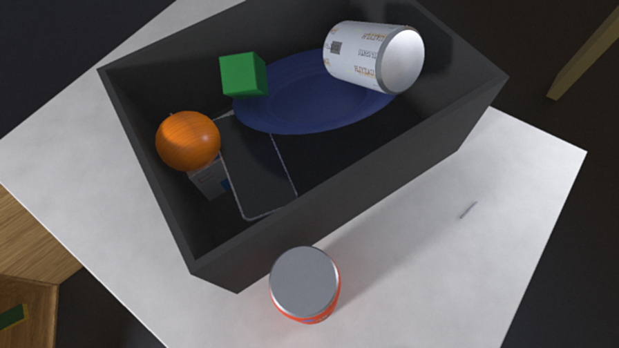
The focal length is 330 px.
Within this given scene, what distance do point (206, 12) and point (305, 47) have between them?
0.907 ft

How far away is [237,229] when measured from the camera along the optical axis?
48.9cm

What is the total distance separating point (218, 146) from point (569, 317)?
4.747 ft

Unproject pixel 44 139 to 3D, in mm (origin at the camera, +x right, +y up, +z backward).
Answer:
(-468, 62, -583)

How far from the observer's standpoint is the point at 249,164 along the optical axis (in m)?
0.43

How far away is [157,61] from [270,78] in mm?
161

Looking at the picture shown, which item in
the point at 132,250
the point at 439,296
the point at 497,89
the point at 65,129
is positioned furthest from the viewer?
the point at 65,129

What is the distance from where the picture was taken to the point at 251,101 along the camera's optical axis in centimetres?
47.3

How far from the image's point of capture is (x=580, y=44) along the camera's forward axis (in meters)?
1.77

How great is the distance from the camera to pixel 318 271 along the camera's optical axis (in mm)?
328

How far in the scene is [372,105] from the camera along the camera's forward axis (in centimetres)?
40.4

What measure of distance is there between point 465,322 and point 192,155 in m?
0.40

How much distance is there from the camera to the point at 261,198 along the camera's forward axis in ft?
1.35

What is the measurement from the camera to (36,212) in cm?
52.2

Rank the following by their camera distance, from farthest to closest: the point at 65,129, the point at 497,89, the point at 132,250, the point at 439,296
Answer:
the point at 65,129
the point at 132,250
the point at 439,296
the point at 497,89

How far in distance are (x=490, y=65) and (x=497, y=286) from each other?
28.4 centimetres

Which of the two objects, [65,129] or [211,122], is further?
[65,129]

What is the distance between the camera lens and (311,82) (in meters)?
0.50

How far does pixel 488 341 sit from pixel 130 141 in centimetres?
49.0

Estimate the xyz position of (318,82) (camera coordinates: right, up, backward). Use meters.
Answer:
(0.014, 0.138, -0.499)

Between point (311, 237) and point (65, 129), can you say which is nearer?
point (311, 237)

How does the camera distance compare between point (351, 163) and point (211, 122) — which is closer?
point (211, 122)

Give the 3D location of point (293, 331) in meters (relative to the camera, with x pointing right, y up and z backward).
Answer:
(-0.020, -0.204, -0.428)
